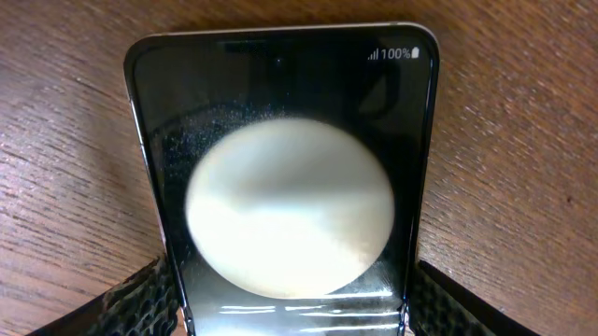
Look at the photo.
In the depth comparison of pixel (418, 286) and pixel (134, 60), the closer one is pixel (134, 60).
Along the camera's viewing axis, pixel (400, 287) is 0.088 metres out.
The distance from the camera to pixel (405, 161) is 0.075 metres.
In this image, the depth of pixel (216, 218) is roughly 0.076 metres.
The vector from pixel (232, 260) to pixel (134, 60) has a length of 0.054 metres.
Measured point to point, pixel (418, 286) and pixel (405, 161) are 0.041 metres apart.
